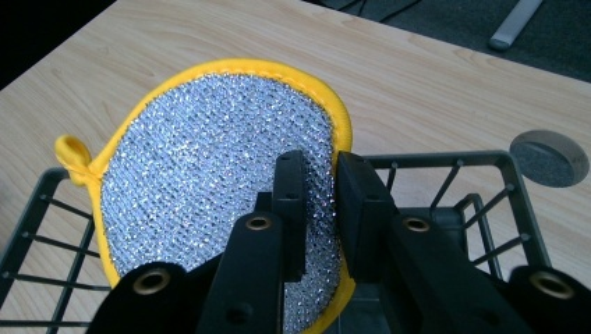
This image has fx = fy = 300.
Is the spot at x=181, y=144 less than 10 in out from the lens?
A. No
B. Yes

B.

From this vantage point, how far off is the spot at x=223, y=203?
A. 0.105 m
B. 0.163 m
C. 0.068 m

A.

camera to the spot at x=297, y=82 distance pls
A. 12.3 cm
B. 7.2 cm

A.

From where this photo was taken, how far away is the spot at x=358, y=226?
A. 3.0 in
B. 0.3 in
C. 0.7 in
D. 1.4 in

A.

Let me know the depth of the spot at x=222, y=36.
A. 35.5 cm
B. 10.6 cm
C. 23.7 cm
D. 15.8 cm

A.

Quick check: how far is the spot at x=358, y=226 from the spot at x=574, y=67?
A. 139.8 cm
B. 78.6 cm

A.

